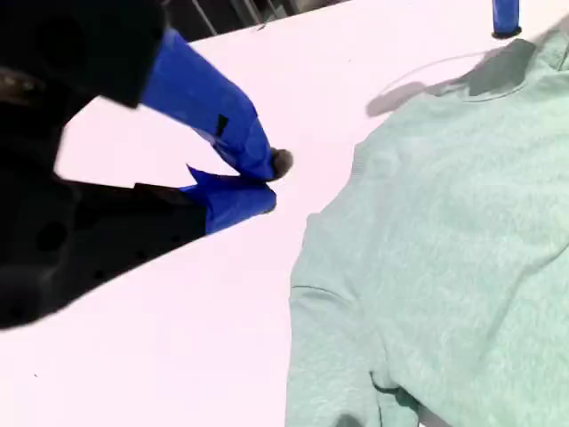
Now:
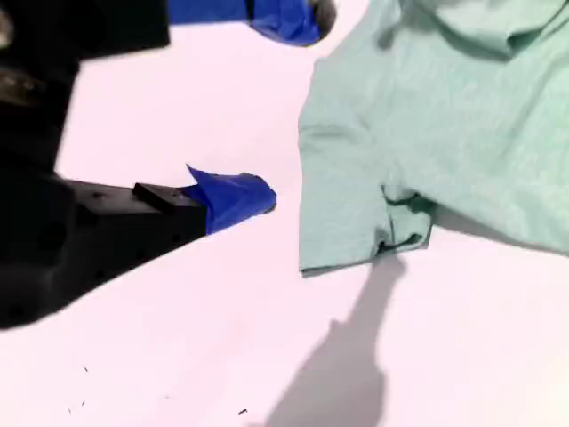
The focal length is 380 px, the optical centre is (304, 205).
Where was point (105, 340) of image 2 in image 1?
[103, 378]
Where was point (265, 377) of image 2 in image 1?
[259, 414]
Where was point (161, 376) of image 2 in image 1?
[158, 414]
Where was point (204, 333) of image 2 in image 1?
[202, 372]
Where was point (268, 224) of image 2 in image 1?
[268, 272]
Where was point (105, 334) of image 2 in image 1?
[103, 371]
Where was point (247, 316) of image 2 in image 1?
[244, 356]
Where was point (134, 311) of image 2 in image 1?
[134, 350]
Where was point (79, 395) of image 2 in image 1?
out of view
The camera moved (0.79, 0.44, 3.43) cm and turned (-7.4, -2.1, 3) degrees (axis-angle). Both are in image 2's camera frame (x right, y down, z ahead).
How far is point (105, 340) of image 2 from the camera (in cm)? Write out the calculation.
Match in image 1: (103, 378)
Lens distortion: too large to triangulate
Estimated depth ≈ 25.2 cm
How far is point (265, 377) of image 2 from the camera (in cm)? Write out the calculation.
Match in image 1: (259, 414)
Lens distortion: too large to triangulate
Estimated depth ≈ 17.6 cm
